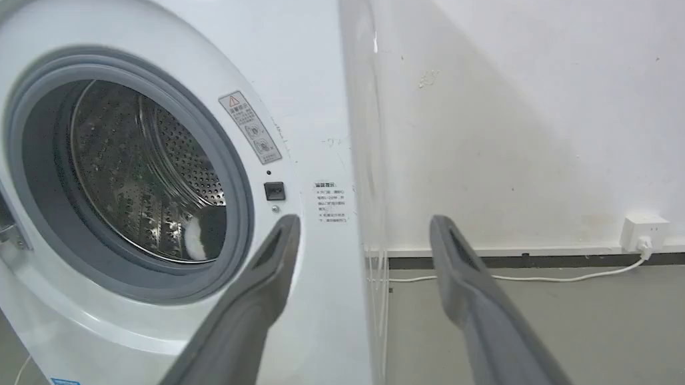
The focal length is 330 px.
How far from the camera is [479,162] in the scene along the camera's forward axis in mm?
829

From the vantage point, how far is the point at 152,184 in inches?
23.13

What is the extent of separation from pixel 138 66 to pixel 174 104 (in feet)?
0.18

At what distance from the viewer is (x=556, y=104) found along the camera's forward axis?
75.3cm

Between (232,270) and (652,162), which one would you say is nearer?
(232,270)

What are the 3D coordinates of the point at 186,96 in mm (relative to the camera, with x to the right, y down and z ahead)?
(-165, -102, 354)

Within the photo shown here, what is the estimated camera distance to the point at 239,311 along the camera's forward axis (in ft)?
0.24

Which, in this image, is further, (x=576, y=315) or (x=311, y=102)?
(x=576, y=315)

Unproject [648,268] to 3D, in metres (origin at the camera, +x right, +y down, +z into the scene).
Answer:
(0.840, 0.207, 0.828)

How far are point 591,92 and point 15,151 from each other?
41.73 inches

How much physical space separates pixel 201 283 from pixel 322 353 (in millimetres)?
189

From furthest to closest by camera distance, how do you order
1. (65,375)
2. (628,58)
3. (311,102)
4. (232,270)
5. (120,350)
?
(628,58)
(65,375)
(120,350)
(232,270)
(311,102)

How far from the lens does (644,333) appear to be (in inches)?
25.65

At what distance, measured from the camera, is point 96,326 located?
50.1 cm

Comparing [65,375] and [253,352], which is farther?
[65,375]

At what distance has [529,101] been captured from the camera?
29.96 inches

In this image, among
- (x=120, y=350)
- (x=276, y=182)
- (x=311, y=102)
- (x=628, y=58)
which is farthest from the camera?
(x=628, y=58)

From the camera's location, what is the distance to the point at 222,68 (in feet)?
1.09

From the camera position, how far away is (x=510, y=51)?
732mm

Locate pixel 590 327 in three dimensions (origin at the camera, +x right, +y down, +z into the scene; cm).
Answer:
(56.3, 30.6, 68.9)

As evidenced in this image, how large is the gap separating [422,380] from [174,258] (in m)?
0.53

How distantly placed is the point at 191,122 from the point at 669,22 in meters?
0.96

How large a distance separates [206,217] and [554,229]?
865mm
